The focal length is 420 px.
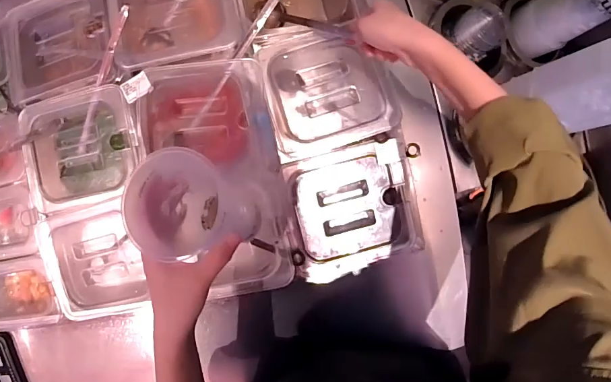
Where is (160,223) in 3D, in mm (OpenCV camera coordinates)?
(-127, 29, 349)

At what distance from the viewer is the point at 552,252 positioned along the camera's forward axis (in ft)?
0.869

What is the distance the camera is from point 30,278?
0.571 metres

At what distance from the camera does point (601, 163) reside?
61.7 cm

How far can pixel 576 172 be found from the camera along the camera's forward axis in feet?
0.988

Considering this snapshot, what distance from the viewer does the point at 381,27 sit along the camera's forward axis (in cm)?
39.2

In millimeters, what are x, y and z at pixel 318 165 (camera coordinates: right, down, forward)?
(18, -34, 557)

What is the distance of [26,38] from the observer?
49.1 centimetres

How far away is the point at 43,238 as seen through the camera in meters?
0.508

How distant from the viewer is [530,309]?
26.9 cm

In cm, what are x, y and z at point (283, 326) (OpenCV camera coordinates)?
(-2.8, 19.4, 57.3)

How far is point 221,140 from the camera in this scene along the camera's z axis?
0.544m

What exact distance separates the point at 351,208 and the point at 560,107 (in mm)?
306

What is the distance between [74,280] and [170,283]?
1.016 feet
